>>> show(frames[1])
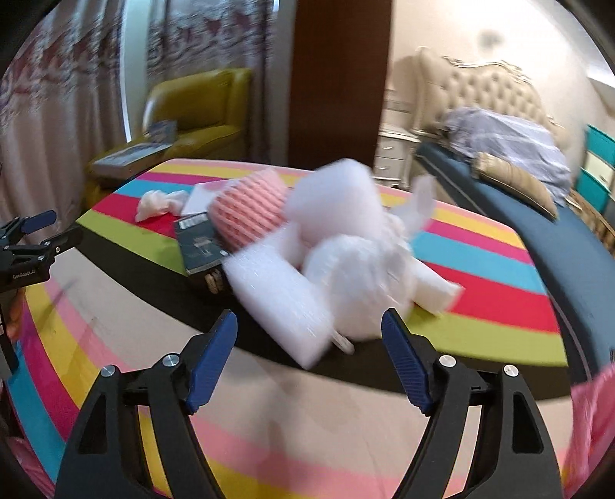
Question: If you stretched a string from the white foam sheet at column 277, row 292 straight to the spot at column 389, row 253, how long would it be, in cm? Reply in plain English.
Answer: The real-world distance between the white foam sheet at column 277, row 292 and the spot at column 389, row 253 is approximately 7.2 cm.

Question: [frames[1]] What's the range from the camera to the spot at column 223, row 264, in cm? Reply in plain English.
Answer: Looking through the camera, the spot at column 223, row 264 is about 15.7 cm away.

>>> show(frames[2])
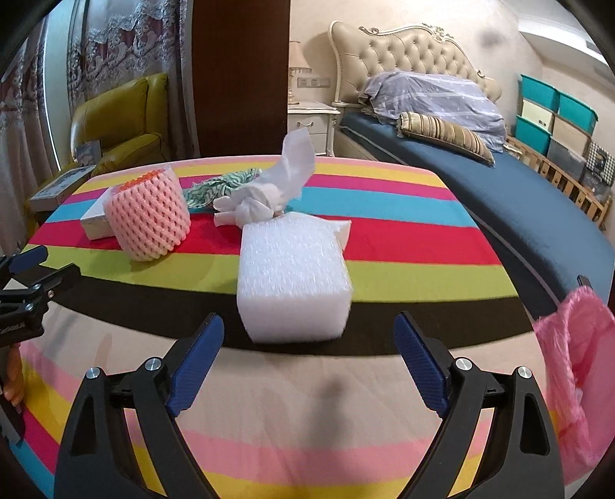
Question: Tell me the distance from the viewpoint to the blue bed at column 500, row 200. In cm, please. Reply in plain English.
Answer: In camera coordinates, the blue bed at column 500, row 200 has a depth of 63.5 cm.

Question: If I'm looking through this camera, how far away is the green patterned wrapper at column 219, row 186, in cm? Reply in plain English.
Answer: From the viewpoint of this photo, the green patterned wrapper at column 219, row 186 is 23.7 cm away.

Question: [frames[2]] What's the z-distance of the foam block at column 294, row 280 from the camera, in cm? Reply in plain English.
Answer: The distance between the lens and the foam block at column 294, row 280 is 12.1 cm.

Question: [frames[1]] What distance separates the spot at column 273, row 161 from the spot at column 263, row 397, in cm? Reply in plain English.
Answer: The segment joining the spot at column 273, row 161 and the spot at column 263, row 397 has a length of 169.5 cm.

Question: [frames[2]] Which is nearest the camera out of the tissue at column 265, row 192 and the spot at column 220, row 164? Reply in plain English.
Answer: Between the tissue at column 265, row 192 and the spot at column 220, row 164, the one that comes first in depth is the tissue at column 265, row 192.

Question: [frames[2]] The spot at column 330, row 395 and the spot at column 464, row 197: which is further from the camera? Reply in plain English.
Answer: Seen from the camera, of the spot at column 330, row 395 and the spot at column 464, row 197 the further one is the spot at column 464, row 197.

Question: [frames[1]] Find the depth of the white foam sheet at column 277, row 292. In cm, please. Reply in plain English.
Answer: The estimated depth of the white foam sheet at column 277, row 292 from the camera is 13.9 cm.

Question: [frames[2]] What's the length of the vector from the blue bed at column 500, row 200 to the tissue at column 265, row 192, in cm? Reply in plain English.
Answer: The straight-line distance between the blue bed at column 500, row 200 and the tissue at column 265, row 192 is 85.8 cm.

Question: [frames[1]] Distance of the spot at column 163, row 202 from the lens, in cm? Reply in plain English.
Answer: From the look of it, the spot at column 163, row 202 is 27.7 cm from the camera.

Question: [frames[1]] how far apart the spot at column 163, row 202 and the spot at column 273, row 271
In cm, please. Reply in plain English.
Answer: Going straight from the spot at column 163, row 202 to the spot at column 273, row 271 covers 23.5 cm.

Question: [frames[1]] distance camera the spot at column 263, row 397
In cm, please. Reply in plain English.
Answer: The distance between the camera and the spot at column 263, row 397 comes out to 13.4 cm.

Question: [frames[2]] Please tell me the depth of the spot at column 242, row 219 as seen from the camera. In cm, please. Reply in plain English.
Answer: Relative to the camera, the spot at column 242, row 219 sits at a depth of 20.2 cm.

